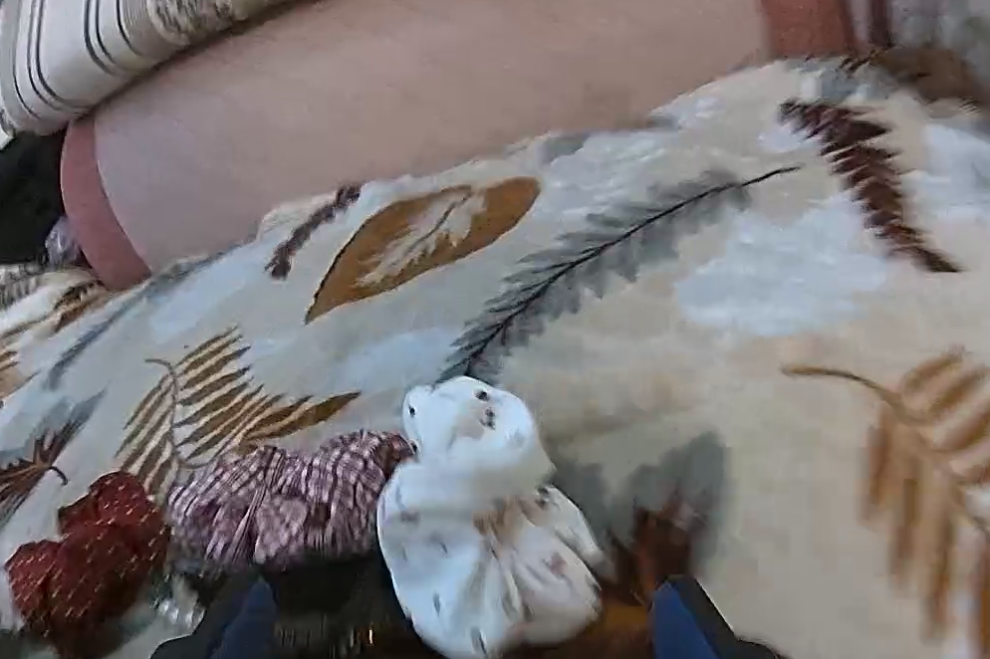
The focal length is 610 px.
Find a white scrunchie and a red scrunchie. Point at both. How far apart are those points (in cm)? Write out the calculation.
White scrunchie: at (482, 557), depth ≈ 16.8 cm
Red scrunchie: at (94, 548), depth ≈ 22.7 cm
Offset in the image plane ≈ 16.5 cm
Depth offset = 22.7 − 16.8 = 5.9 cm
Distance = √(offset in the image plane² + depth offset²) = √(16.5² + 5.9²) = 17.5 cm
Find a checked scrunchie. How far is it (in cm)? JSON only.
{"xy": [283, 498], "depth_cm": 20.3}
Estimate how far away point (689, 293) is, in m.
0.26
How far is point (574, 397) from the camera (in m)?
0.24
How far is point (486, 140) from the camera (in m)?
0.47
